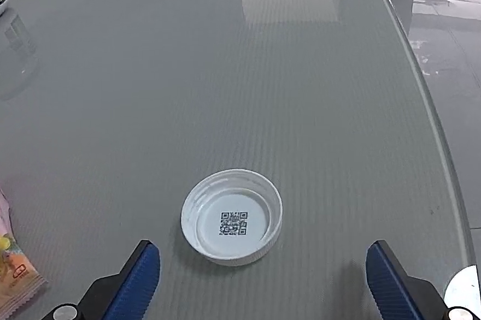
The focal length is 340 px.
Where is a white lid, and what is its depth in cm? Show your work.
Location: (230, 215)
Edges: (205, 255), (261, 175)
Span in pixels = √((261 − 205)² + (255 − 175)²) = 98 px
Real span ≈ 4.0 cm
Depth = focal length × real span / span in pixels = 340 × 4.0 / 98 = 13.9 cm
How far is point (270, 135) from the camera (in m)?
0.167
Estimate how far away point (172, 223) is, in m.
0.145
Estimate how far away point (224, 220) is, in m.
0.133
